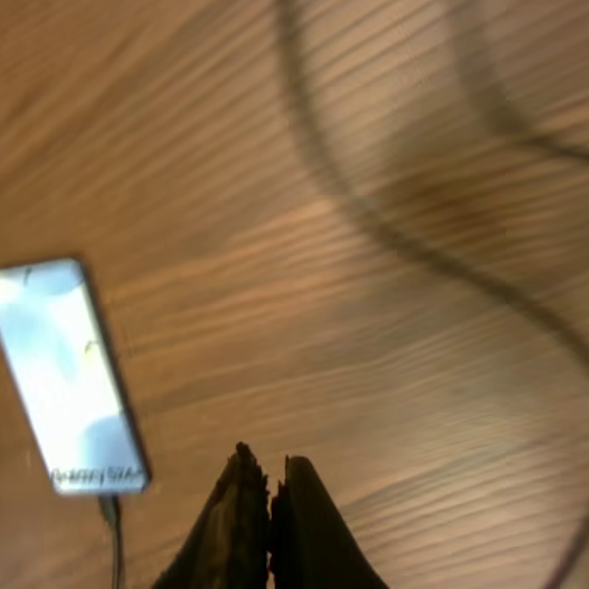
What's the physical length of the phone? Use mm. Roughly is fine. 159
